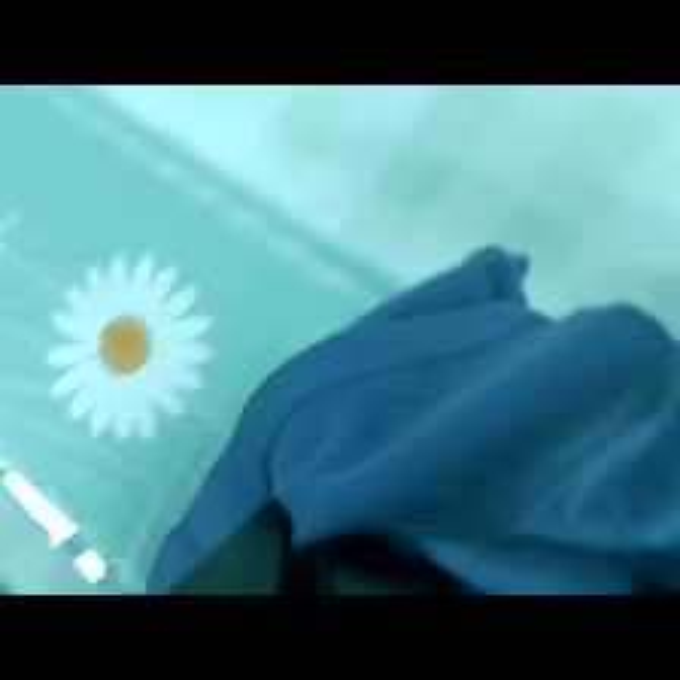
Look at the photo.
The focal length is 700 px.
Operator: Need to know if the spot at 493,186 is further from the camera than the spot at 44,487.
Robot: Nope.
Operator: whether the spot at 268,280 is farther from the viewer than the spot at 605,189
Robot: Yep.
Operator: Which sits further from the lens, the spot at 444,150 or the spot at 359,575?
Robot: The spot at 444,150.
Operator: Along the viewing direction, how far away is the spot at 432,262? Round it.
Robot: Around 0.39 metres.
